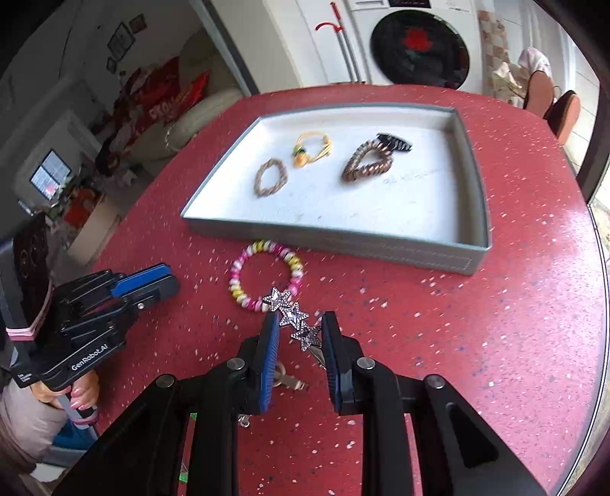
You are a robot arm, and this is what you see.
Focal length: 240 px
Input: How far off is the surface at (323,407) from whoever took this picture in meters?
Output: 0.133 meters
Input: Which has more distance from the camera: the surface at (395,383) or the surface at (467,371)?
Output: The surface at (467,371)
Input: Camera distance of the surface at (413,375) in meters?
Output: 0.124 meters
Input: distance camera the surface at (143,144)
Give it in meters.
Output: 1.267 meters
Input: Find how much deeper the surface at (143,154) is than the surface at (367,372) in this image. Give it in meters.
Output: 1.220 meters
